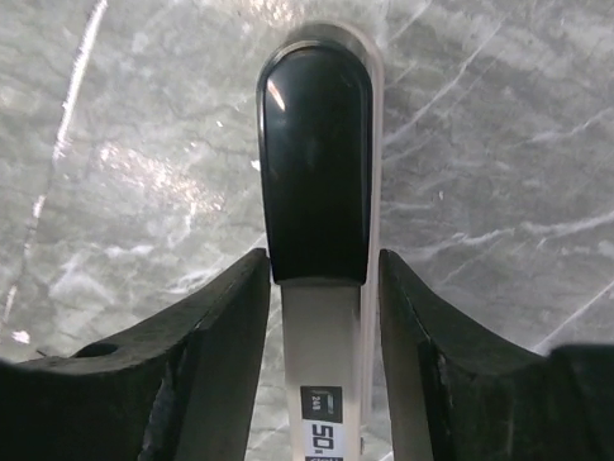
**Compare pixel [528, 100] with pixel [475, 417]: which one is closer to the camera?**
pixel [475, 417]

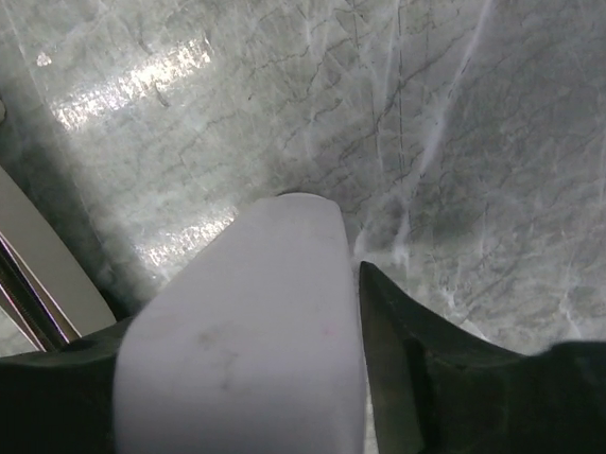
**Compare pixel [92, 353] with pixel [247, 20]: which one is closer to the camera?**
pixel [92, 353]

